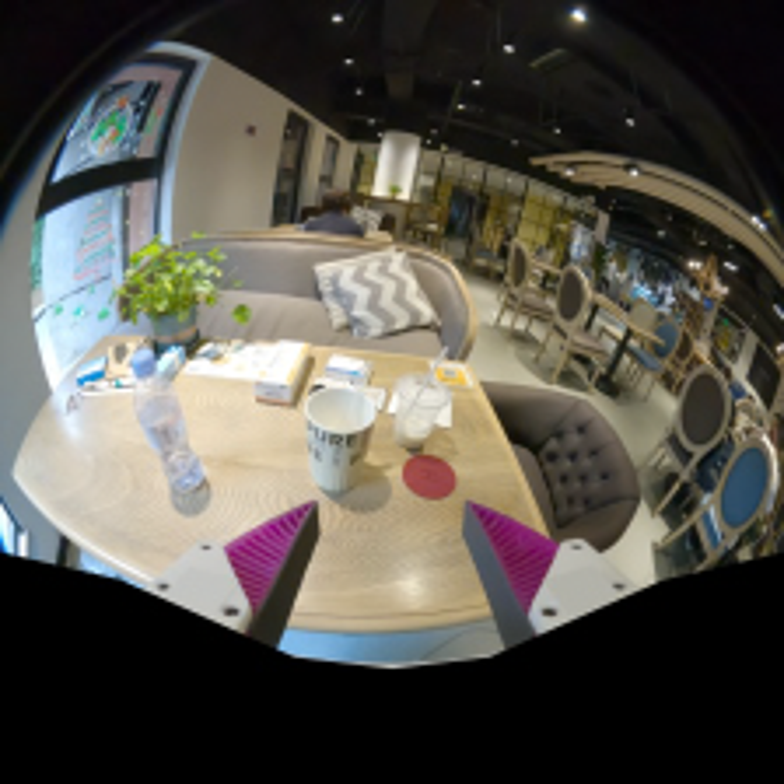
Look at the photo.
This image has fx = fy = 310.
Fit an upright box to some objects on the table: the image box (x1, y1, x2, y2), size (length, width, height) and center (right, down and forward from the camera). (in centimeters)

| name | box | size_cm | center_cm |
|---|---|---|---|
| white paper cup | [304, 388, 378, 494] | [9.0, 8.9, 13.0] | [-7.8, 7.3, 41.5] |

